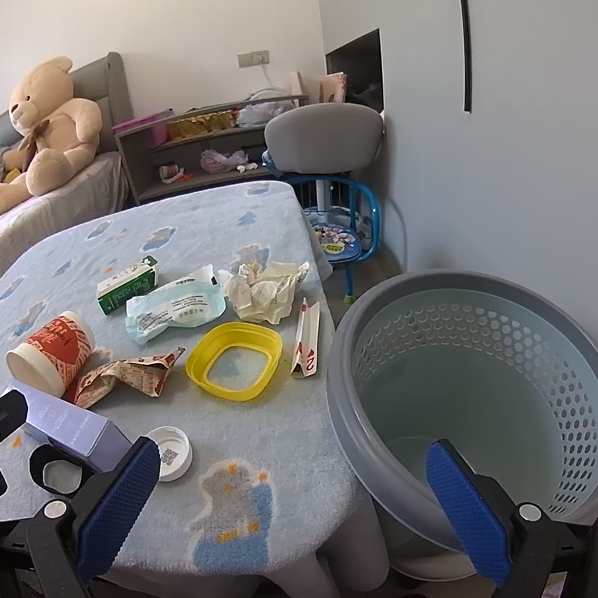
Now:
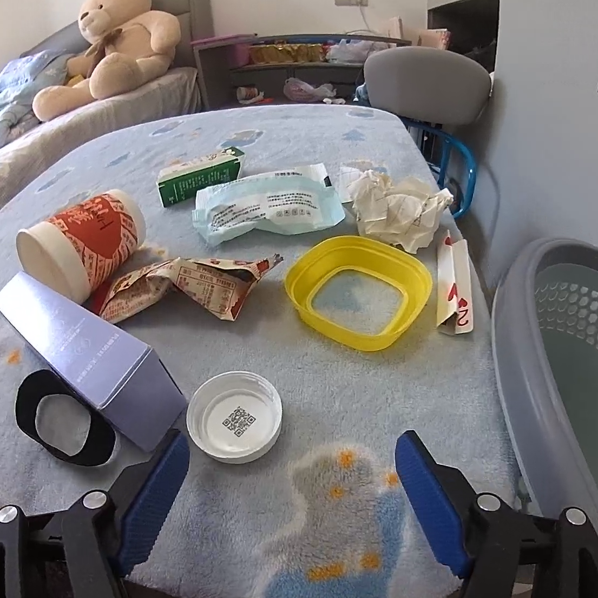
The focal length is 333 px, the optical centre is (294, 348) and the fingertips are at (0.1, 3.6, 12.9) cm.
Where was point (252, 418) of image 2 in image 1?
[176, 453]
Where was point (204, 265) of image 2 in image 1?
[135, 364]
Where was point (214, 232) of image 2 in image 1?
[141, 334]
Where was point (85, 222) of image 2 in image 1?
[53, 341]
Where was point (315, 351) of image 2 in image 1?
[210, 407]
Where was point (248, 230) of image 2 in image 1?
[163, 329]
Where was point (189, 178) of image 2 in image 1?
[119, 290]
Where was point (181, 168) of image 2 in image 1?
[113, 282]
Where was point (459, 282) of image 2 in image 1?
[307, 338]
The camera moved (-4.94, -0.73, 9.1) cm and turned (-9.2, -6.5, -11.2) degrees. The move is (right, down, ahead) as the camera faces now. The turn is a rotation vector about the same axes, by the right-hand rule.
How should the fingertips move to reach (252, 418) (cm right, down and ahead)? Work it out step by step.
Same point in image 1: (176, 453)
Lens distortion: too large to triangulate
Estimated depth ~ 14.2 cm
Right of the camera = (x - centre x) * depth / focal length = (252 - 294) * 14.2 / 333 = -1.8 cm
Down from the camera = (y - centre y) * depth / focal length = (418 - 348) * 14.2 / 333 = 3.0 cm
From the fingertips = (right, down, depth) - fingertips = (-1.8, 3.0, 14.2) - (0.1, 3.6, 12.9) = (-1.9, -0.6, 1.3) cm
Would closing now pinch that exact spot? maybe
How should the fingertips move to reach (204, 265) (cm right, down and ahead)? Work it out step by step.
Same point in image 1: (135, 364)
Lens distortion: too large to triangulate
Estimated depth ~ 16.3 cm
Right of the camera ~ -4.6 cm
Down from the camera ~ -4.2 cm
From the fingertips = (right, down, depth) - fingertips = (-4.6, -4.2, 16.3) - (0.1, 3.6, 12.9) = (-4.7, -7.8, 3.4) cm
Would closing now pinch that exact spot? no
